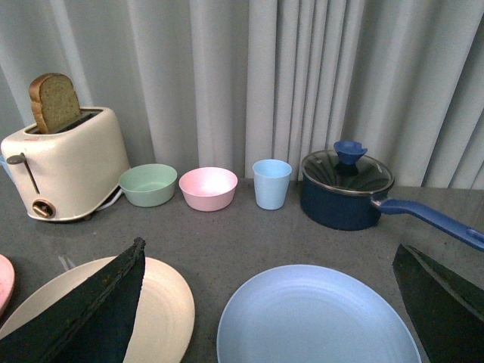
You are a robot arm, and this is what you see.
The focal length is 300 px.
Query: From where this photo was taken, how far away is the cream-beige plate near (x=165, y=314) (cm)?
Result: 37.8 cm.
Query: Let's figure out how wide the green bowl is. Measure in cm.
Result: 10.8 cm.
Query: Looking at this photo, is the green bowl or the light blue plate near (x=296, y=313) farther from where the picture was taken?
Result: The green bowl.
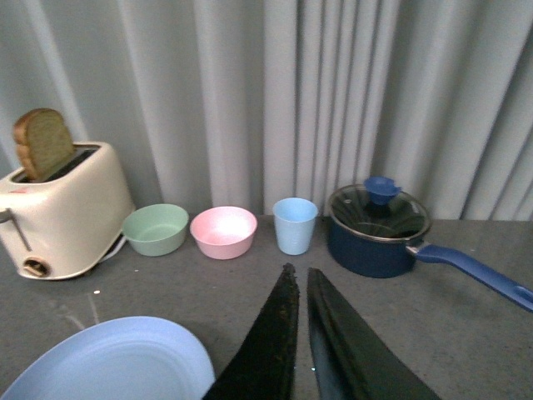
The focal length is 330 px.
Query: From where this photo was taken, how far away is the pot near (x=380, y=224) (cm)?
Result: 52.6 cm.
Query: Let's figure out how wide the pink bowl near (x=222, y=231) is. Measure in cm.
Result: 11.2 cm.
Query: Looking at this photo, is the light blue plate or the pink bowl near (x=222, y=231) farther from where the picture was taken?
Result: The pink bowl.
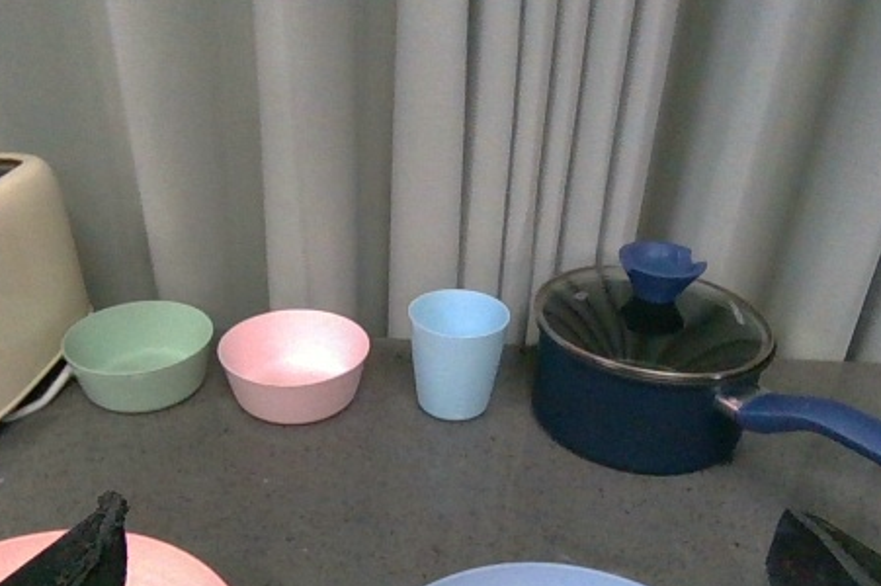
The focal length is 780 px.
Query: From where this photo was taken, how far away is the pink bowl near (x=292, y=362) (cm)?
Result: 64.5 cm.
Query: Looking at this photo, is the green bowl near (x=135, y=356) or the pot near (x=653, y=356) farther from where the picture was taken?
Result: The green bowl.
